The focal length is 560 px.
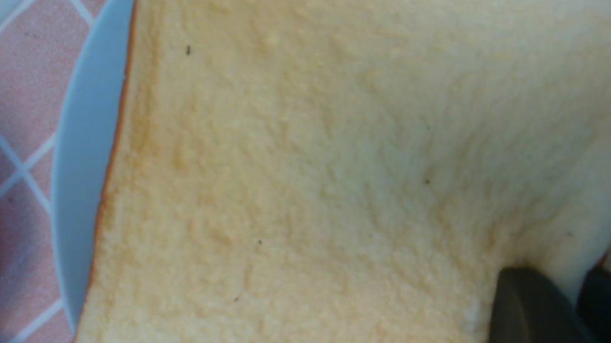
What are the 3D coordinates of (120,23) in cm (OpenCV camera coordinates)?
(-4.7, -3.8, 14.8)

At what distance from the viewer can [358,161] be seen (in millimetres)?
115

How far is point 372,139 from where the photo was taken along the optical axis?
114mm

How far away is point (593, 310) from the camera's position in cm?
9.9

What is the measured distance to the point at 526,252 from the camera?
0.357 feet

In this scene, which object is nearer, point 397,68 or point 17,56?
point 397,68

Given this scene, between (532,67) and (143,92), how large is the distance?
7.7cm

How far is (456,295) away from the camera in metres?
0.11

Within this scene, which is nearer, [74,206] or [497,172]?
[497,172]

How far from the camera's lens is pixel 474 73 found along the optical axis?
0.11 m

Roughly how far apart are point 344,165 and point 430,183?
1.8 cm

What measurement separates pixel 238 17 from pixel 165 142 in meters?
0.03

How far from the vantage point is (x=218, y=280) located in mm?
121

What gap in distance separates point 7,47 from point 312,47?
121 mm

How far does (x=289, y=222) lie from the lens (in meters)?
0.12

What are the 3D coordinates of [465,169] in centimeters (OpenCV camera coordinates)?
(3.2, 0.0, 11.1)

